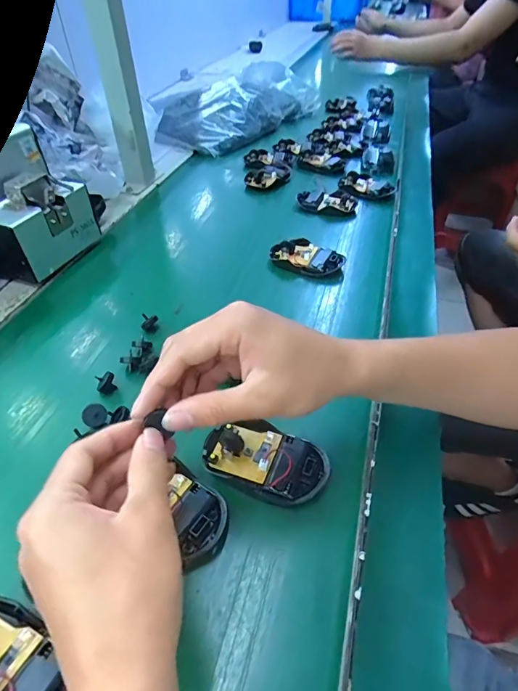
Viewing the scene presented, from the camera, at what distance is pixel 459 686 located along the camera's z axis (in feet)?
1.281

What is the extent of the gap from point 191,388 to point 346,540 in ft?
0.500

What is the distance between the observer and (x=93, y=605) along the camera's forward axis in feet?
0.531

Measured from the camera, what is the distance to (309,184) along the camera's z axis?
2.179ft

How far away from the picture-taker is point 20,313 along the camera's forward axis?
49.3 cm

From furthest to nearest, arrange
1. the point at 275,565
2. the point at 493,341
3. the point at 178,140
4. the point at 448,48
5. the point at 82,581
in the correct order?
the point at 448,48 → the point at 178,140 → the point at 493,341 → the point at 275,565 → the point at 82,581

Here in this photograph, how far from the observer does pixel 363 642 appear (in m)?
0.245

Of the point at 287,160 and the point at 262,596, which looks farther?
the point at 287,160

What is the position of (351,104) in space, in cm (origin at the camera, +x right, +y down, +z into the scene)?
(22.6, -58.9, 101.3)

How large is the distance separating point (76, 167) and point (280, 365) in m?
0.628

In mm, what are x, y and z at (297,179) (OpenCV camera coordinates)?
(66, -289, 722)

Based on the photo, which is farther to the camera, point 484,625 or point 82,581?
point 484,625

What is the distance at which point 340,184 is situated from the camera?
69.9cm

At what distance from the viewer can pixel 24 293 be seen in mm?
498

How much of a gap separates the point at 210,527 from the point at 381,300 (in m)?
0.330

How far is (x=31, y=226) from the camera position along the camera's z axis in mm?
475

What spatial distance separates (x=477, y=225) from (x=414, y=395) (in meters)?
2.096

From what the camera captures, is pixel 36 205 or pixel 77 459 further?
pixel 36 205

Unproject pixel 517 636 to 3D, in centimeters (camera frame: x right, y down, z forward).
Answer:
(54.2, 61.1, 86.8)

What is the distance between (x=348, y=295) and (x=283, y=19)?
254.8 centimetres

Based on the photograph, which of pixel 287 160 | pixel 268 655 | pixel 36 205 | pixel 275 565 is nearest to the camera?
pixel 268 655

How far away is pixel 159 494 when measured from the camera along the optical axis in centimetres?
20.2

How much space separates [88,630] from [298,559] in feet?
0.508
